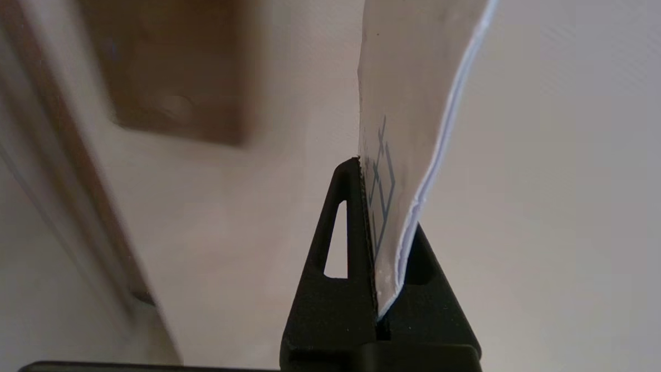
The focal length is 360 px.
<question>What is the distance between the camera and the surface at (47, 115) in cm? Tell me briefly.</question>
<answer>Close to 50.8 cm.</answer>
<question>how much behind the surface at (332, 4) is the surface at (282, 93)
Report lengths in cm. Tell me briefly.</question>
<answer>Estimated 2.8 cm.</answer>
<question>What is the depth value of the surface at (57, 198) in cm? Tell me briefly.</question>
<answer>56.1 cm, roughly.</answer>
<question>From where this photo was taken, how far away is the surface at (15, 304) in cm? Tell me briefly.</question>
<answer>About 54.0 cm from the camera.</answer>
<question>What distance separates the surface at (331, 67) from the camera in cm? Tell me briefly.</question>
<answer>Roughly 16.7 cm from the viewpoint.</answer>
